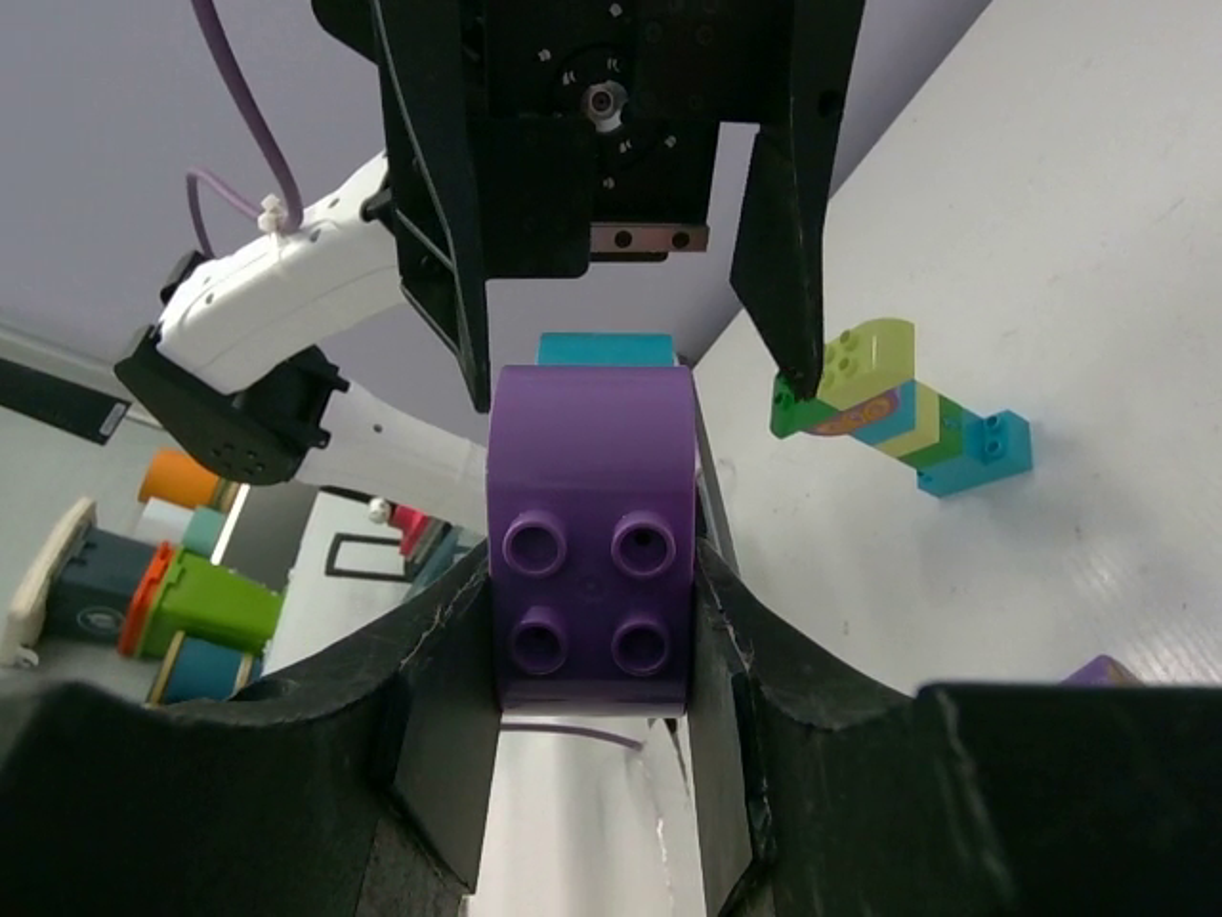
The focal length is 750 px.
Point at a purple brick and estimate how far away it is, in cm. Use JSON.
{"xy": [592, 444], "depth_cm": 11.6}
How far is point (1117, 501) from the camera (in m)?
0.363
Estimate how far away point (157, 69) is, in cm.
60.7
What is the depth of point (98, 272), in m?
0.709
